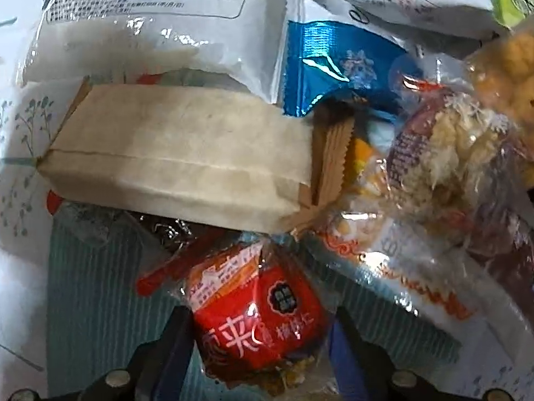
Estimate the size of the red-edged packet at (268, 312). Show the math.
Actual size ≈ 4.4 cm
Edge pixels: (199, 350), (313, 288)
Size in pixels = √((313 - 199)² + (350 - 288)²) = 130 px
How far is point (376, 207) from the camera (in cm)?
11.1
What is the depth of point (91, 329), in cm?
16.3
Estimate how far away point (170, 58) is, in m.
0.127
